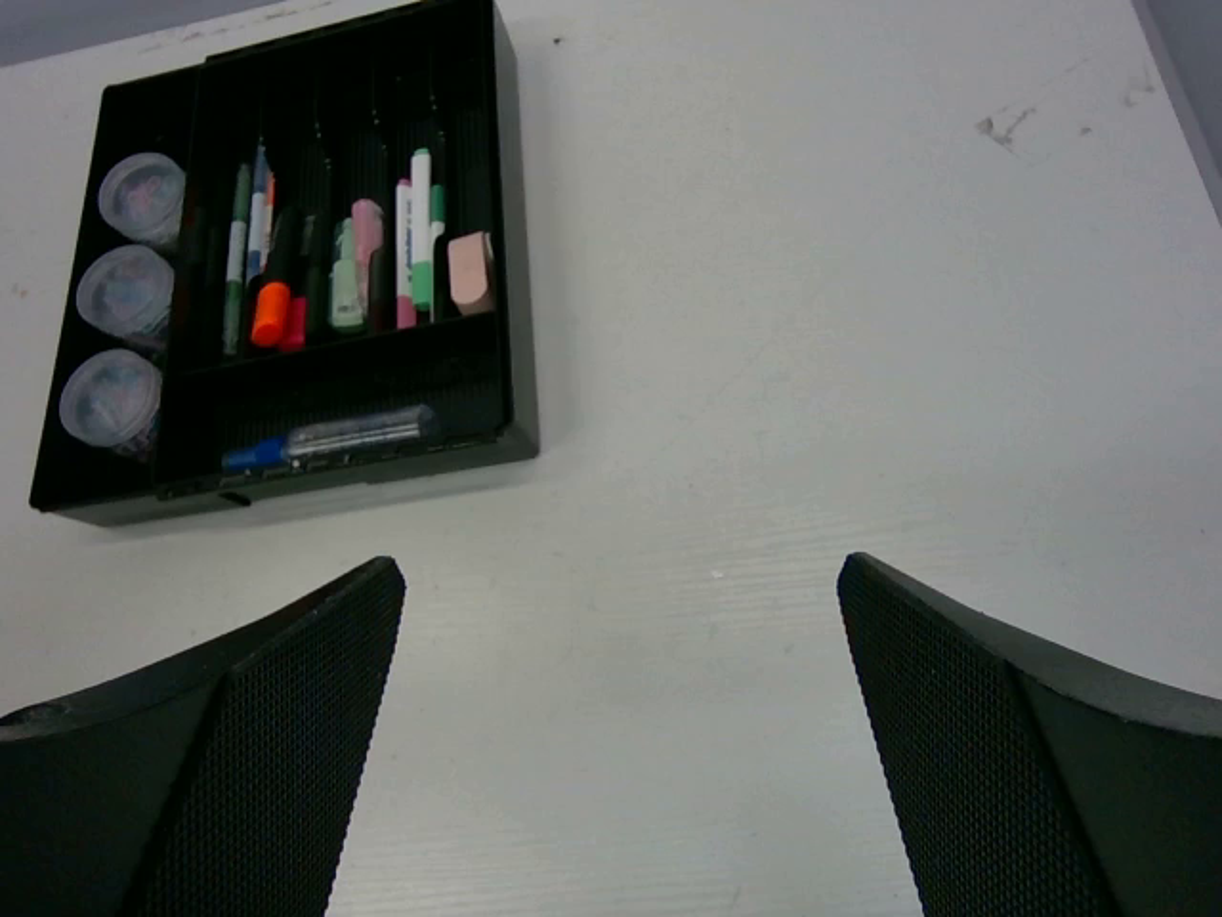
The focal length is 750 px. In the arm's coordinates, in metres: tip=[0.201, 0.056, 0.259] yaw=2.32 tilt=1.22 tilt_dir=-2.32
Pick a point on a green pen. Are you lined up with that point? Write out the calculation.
Green pen: at (231, 329)
Where the gripper would land if lowered straight down: (722, 664)
Gap right in the image ~ -0.311 m
Gap up in the image ~ 0.217 m
Image right, in the arm's axes = (cos(yaw), sin(yaw)) = (cos(2.32), sin(2.32)) = (-0.681, 0.732)
Image up, in the arm's axes = (-sin(yaw), cos(yaw)) = (-0.732, -0.681)
Move = gap right * image right + gap up * image up = -0.311 * (-0.681, 0.732) + 0.217 * (-0.732, -0.681) = (0.053, -0.375) m
New position = tip + move = (0.201, 0.056) + (0.053, -0.375) = (0.254, -0.319) m
Distance to move = sqrt(0.053**2 + (-0.375)**2) = 0.379 m
Lined up (within 0.02 m)? 0.379 >= 0.02, so no
